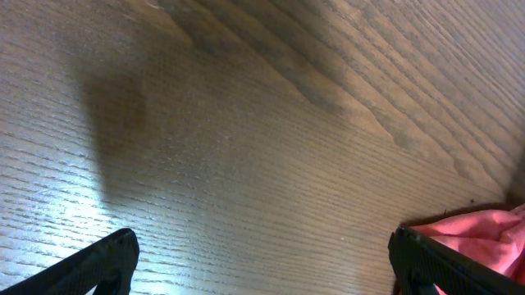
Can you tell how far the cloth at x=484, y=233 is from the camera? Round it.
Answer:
26 centimetres
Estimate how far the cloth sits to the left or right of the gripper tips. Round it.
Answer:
right: 21 centimetres
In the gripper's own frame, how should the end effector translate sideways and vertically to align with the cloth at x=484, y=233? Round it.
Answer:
right: 21 centimetres, then down: 12 centimetres
